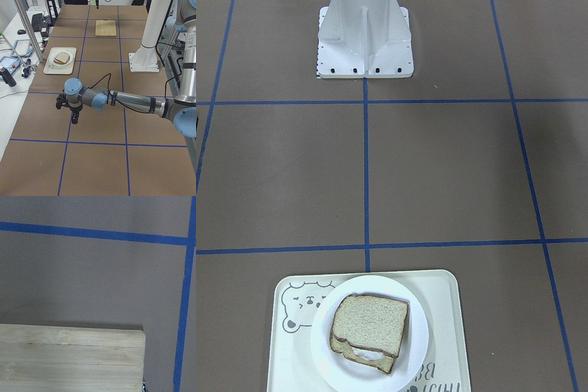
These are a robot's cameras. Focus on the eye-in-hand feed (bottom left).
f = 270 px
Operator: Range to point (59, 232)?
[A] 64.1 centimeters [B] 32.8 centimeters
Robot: [B]
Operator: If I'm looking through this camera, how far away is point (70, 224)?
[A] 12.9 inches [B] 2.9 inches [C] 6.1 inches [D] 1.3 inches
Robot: [A]
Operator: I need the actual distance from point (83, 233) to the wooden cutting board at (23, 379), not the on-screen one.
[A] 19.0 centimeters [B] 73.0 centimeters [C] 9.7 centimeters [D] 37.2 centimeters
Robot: [A]
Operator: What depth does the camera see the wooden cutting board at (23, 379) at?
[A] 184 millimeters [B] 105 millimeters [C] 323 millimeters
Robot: [C]
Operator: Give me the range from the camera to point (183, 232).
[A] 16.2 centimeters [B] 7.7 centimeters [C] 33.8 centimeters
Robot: [C]
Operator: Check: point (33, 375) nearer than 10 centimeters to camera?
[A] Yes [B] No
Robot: [B]
